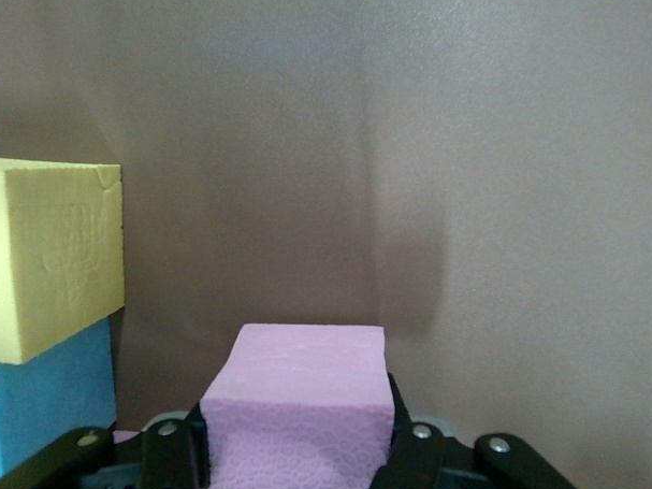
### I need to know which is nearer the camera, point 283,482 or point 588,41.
Point 283,482 is nearer the lens.

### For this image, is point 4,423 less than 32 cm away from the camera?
yes

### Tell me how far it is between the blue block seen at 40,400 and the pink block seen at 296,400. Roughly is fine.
Just about 10 cm.

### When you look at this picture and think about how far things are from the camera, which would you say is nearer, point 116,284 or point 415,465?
point 415,465

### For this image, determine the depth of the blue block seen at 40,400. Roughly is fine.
Somewhere near 15 cm.

